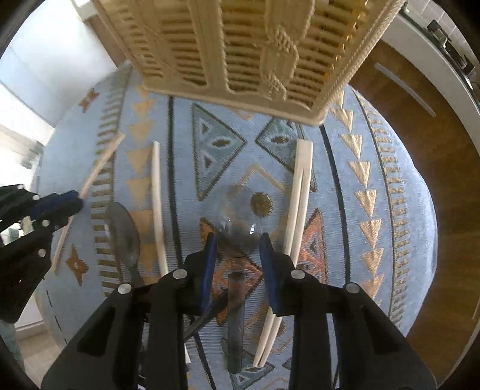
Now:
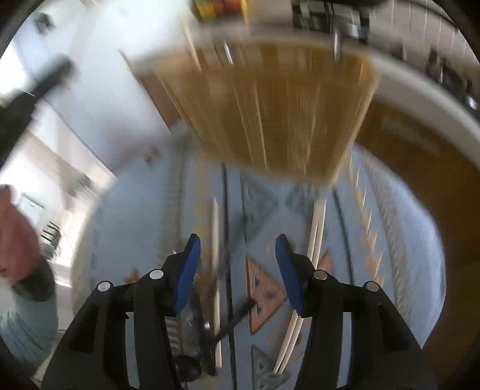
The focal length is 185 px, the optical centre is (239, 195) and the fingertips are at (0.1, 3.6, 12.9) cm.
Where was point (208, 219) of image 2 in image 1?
[148, 167]
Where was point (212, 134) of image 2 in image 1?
[155, 55]
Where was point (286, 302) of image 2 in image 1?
[262, 284]
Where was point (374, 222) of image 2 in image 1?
[373, 177]
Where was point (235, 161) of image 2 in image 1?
[185, 89]
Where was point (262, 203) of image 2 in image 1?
[223, 144]
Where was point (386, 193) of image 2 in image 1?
[385, 144]
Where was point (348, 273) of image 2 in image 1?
[343, 241]
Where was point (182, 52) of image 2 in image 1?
out of view
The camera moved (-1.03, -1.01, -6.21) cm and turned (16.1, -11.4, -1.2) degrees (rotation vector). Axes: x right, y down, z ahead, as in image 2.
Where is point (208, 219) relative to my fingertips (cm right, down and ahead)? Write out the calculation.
In image 1: (148, 167)
Lens distortion: too large to triangulate
Depth by eye ≈ 21.4 cm
Right of the camera = (x − centre x) × depth ÷ focal length = (208 − 239) × 21.4 ÷ 185 = -3.6 cm
Down from the camera = (y − centre y) × depth ÷ focal length = (219 − 195) × 21.4 ÷ 185 = 2.8 cm
From the fingertips = (right, down, depth) − fingertips = (-3.6, 2.8, 21.4) − (0.1, 3.6, 12.9) = (-3.7, -0.8, 8.5) cm
Between the fingers? no
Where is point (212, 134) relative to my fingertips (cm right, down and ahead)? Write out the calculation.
In image 1: (155, 55)
Lens distortion: too large to triangulate
Depth by eye ≈ 18.6 cm
Right of the camera ≈ -2.8 cm
Down from the camera ≈ -6.4 cm
From the fingertips = (right, down, depth) − fingertips = (-2.8, -6.4, 18.6) − (0.1, 3.6, 12.9) = (-2.9, -10.0, 5.7) cm
Between the fingers? no
